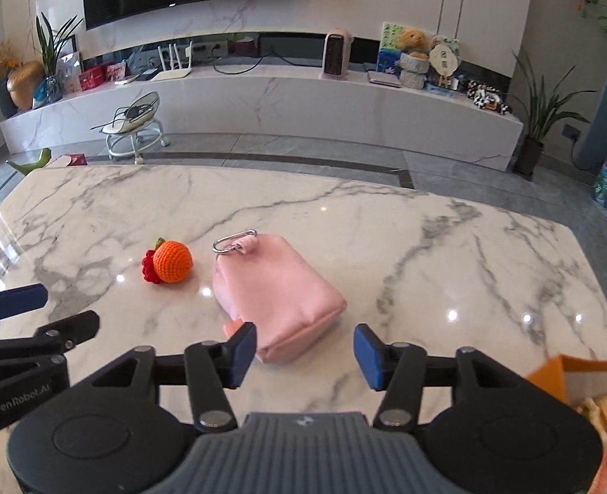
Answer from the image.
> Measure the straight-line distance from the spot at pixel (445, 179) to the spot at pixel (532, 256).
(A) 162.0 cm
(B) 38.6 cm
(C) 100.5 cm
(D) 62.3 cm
C
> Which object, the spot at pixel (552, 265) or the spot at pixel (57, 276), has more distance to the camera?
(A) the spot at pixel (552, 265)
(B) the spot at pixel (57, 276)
A
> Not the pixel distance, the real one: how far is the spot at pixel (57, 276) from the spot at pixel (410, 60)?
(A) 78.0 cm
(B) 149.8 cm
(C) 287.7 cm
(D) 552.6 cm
B
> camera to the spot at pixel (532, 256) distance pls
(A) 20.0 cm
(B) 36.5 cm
B
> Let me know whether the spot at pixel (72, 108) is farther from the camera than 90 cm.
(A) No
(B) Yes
B
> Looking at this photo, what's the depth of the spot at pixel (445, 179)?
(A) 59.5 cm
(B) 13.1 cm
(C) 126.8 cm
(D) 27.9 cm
C
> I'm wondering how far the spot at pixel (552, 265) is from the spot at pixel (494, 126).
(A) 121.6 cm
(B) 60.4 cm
A
